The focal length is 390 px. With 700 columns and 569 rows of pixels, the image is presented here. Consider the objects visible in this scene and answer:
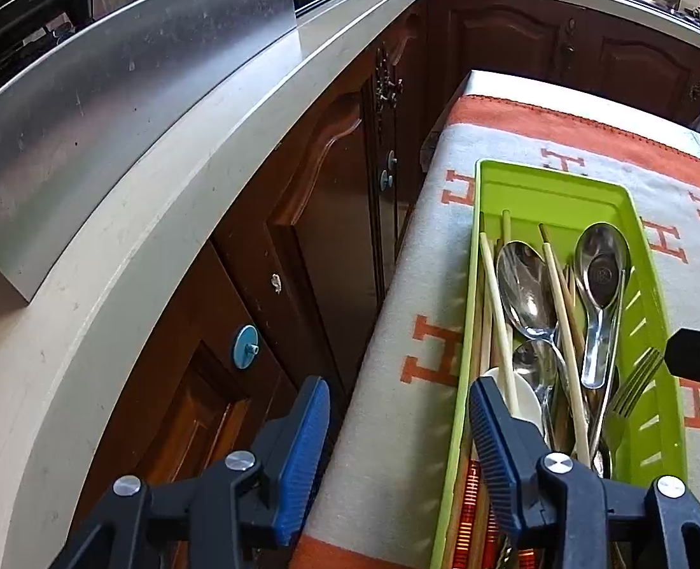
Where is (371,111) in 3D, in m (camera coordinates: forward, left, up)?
(0.521, -0.026, 0.247)

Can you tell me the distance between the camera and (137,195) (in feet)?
0.601

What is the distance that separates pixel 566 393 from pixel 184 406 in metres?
0.247

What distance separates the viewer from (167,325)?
0.219 meters

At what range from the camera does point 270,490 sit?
7.2cm

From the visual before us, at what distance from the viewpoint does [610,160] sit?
32.0 centimetres

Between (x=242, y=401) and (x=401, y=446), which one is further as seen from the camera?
(x=242, y=401)

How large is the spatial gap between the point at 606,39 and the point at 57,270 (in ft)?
3.376

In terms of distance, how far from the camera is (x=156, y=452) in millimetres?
224

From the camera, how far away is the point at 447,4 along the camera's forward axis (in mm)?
715

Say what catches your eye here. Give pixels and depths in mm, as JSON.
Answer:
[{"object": "fork", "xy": [635, 380], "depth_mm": 164}, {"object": "steel panel", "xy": [97, 131], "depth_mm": 170}, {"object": "white counter", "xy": [78, 304], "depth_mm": 143}, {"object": "green utensil tray", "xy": [660, 315], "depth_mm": 166}]

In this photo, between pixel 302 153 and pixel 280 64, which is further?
pixel 302 153

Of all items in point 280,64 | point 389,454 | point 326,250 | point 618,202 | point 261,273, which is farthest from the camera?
point 326,250

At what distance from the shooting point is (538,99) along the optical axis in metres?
0.407

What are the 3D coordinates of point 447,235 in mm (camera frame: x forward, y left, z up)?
(273, -69, 35)

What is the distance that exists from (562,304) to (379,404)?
0.121 metres

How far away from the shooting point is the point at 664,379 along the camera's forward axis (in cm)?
15.0

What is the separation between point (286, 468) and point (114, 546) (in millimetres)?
42
